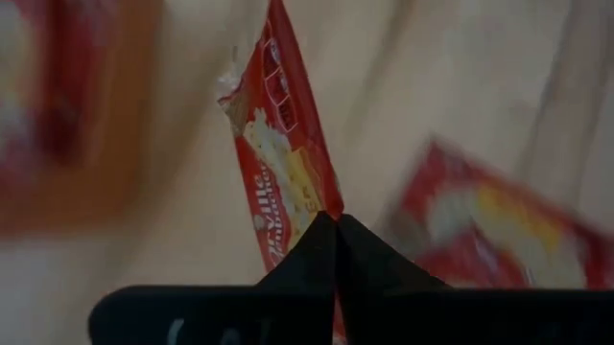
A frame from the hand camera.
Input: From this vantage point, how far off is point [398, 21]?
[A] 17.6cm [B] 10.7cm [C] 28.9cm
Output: C
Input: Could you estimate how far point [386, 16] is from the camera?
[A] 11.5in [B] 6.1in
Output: A
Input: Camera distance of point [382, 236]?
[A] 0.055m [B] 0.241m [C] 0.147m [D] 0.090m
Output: B
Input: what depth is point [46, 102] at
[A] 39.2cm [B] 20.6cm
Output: B
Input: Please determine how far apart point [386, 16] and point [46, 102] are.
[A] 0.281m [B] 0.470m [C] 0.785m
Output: A
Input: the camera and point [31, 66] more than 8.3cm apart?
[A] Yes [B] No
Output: A
